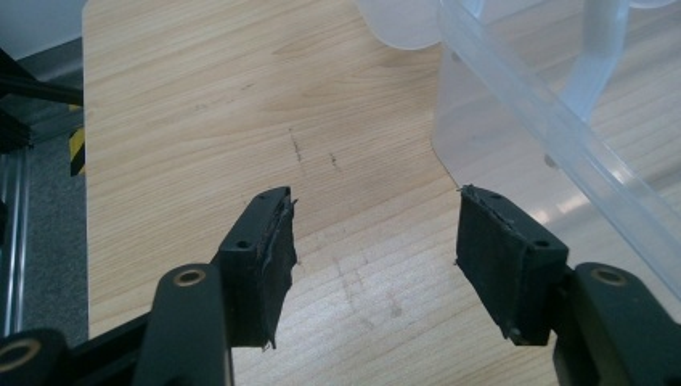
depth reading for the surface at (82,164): 1056 mm
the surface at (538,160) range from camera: 134 mm
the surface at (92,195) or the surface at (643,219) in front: The surface at (643,219)
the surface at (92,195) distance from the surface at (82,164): 1022 mm
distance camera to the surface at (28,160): 1097 mm
